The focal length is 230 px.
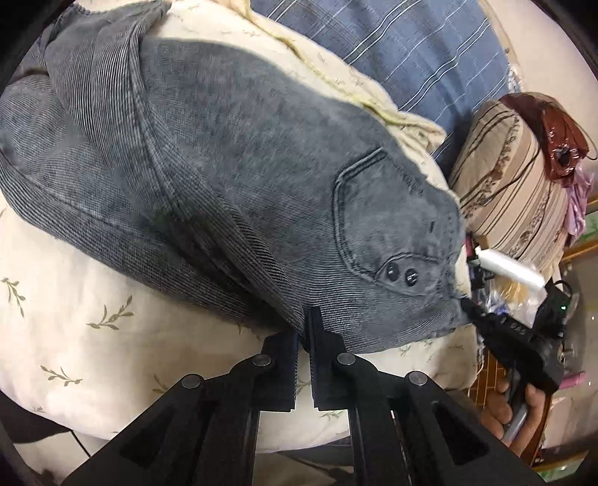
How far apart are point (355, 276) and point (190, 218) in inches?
3.82

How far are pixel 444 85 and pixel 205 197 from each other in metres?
0.395

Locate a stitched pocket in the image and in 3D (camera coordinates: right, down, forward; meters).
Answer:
[389,224], at (0.062, -0.021, 0.154)

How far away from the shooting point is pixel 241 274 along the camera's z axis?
0.319 feet

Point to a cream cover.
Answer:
[75, 318]

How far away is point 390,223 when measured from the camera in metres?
0.154

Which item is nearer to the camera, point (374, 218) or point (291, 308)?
point (291, 308)

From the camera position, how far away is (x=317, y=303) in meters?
0.118

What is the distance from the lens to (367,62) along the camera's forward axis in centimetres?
22.4

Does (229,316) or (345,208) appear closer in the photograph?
(229,316)

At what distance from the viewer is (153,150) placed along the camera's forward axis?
73mm

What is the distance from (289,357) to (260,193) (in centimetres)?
7.8

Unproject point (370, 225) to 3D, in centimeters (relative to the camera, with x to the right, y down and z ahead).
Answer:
(4.5, -1.9, 14.6)

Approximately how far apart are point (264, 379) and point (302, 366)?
0.177 feet

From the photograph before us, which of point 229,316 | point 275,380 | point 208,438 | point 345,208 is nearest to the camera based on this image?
point 208,438

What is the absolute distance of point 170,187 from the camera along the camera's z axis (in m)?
0.078

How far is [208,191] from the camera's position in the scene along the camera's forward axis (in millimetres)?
87

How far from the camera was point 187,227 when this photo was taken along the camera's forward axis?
0.086 m

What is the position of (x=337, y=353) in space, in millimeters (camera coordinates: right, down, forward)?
(13, 36, 78)
